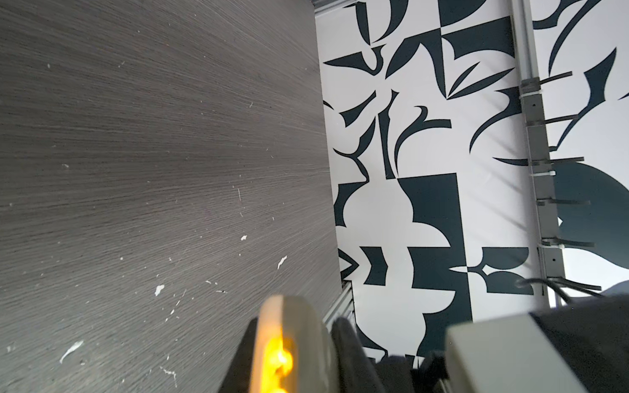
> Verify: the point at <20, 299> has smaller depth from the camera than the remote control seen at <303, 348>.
No
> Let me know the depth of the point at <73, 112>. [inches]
8.1 inches
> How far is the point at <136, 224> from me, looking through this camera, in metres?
0.252 metres
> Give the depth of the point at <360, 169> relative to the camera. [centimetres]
76.9 centimetres
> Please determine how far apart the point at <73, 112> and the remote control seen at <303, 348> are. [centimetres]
25.2 centimetres
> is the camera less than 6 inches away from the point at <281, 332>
Yes
